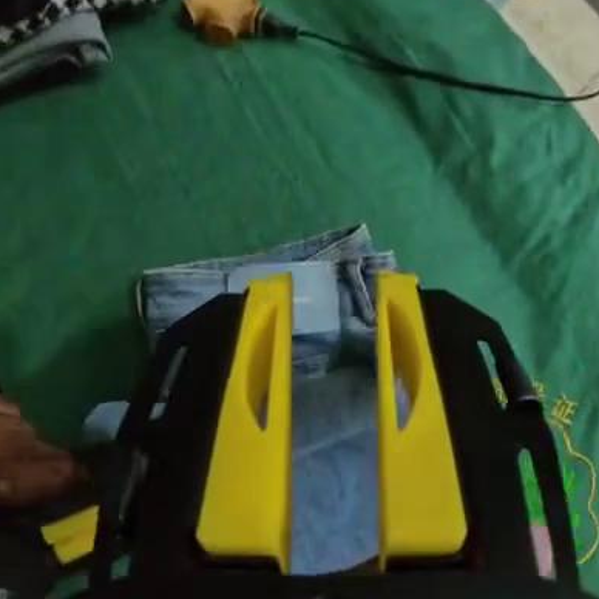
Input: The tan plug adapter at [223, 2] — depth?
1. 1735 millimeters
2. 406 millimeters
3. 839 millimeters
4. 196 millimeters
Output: 2
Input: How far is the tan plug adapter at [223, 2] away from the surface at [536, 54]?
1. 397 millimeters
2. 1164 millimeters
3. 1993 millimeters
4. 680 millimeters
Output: 1
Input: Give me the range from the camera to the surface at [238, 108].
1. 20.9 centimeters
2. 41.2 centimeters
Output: 2
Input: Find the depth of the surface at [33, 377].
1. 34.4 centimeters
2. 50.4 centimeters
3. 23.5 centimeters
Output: 1
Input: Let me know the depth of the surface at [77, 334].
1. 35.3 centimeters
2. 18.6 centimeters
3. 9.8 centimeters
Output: 1
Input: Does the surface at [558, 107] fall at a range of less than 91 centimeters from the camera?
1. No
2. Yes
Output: 2
